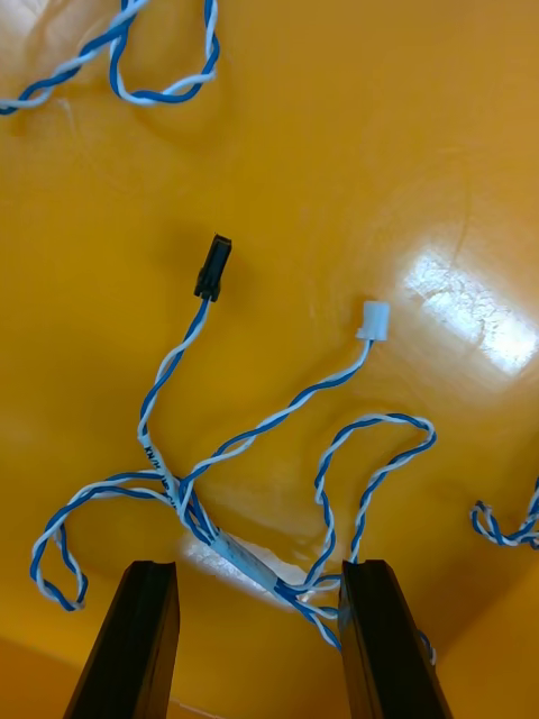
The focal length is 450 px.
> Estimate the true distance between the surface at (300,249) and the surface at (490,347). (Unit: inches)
2
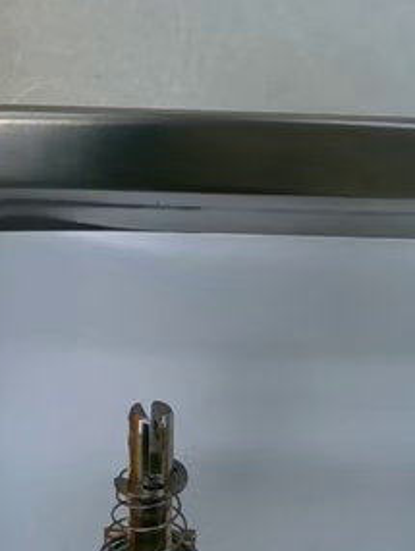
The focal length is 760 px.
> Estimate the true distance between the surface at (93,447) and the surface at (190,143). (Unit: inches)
3
